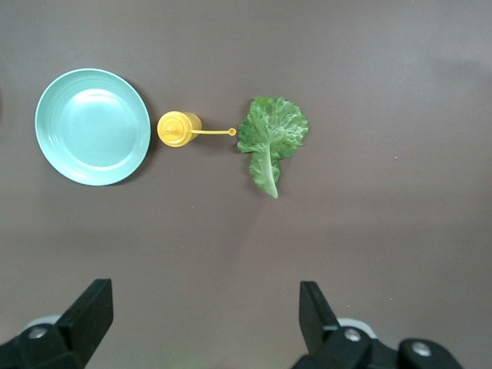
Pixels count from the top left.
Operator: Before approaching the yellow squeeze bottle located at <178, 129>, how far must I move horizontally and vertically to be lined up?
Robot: 5.4 cm to the left and 8.6 cm up
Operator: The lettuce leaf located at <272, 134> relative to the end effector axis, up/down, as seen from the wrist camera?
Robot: 8.0 cm up
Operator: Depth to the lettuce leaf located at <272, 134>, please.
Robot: 54.9 cm
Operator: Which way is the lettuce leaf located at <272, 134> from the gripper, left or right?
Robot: Right
